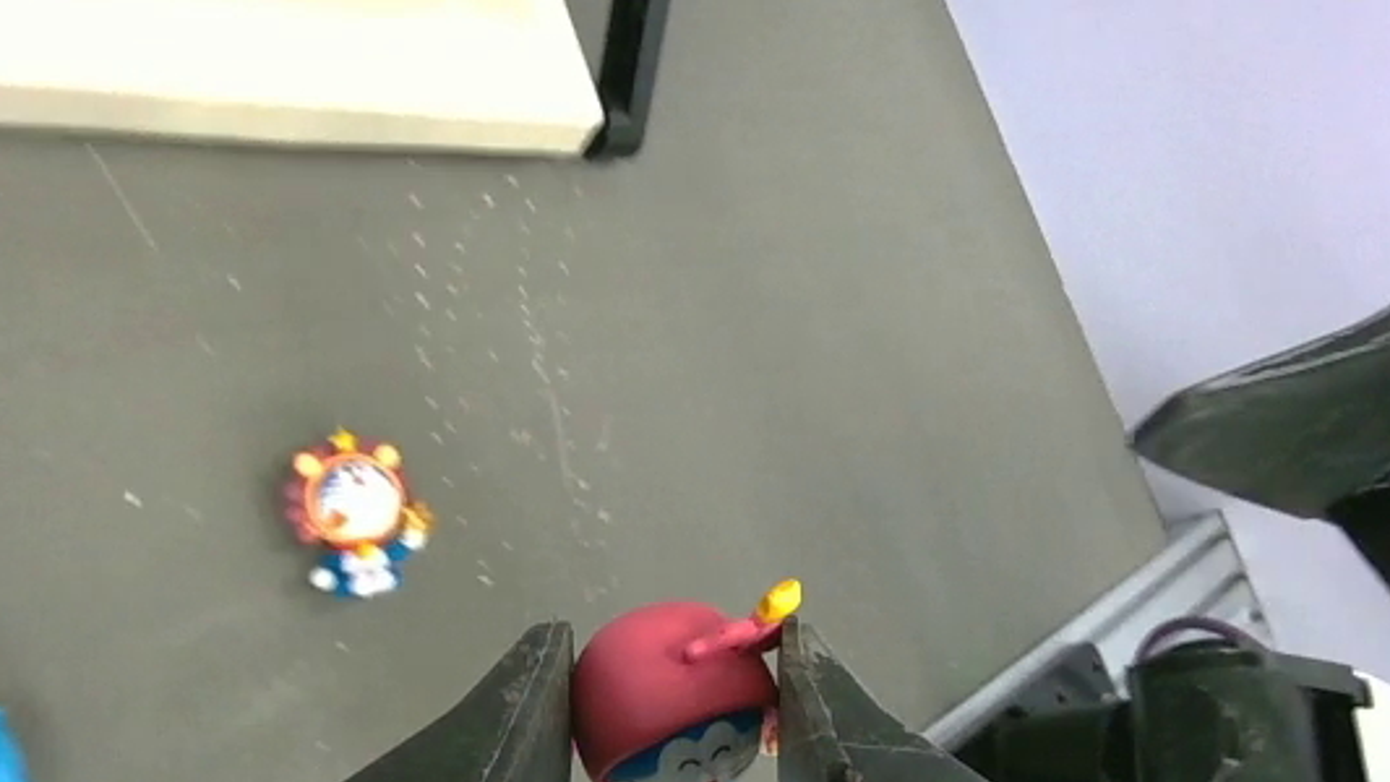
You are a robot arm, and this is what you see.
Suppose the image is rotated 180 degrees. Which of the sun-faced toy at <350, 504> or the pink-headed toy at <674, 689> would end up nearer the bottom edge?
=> The sun-faced toy.
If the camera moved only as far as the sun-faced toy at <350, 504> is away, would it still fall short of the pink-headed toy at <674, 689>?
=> No.
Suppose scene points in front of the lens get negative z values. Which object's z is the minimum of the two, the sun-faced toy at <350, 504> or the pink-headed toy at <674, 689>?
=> The sun-faced toy.
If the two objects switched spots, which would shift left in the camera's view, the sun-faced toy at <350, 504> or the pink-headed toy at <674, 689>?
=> The pink-headed toy.
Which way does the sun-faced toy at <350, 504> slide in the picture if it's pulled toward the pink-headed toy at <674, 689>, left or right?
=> Right.
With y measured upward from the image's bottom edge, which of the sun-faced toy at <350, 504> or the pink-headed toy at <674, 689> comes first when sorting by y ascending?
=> The pink-headed toy.
